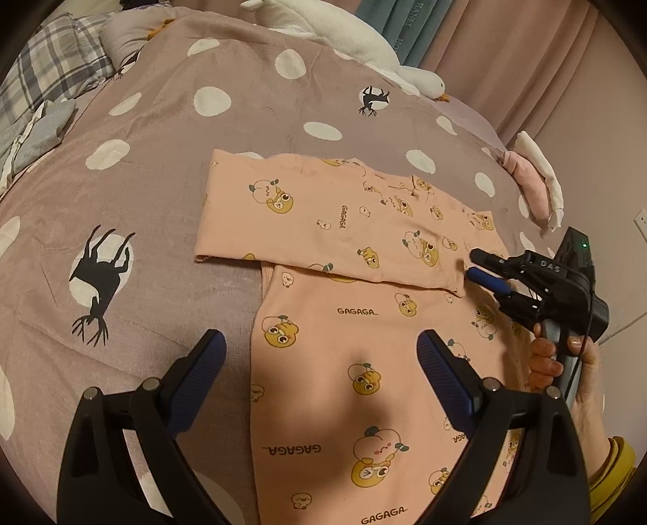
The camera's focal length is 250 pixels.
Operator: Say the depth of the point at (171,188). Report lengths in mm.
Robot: ~206 mm.
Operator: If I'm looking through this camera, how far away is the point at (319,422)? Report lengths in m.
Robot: ~0.131 m.
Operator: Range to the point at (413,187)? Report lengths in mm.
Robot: ~347 mm.
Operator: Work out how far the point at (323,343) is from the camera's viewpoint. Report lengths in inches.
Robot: ~6.4 in.
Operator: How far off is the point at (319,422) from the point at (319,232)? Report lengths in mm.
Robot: ~155 mm.
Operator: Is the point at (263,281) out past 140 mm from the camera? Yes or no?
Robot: Yes.
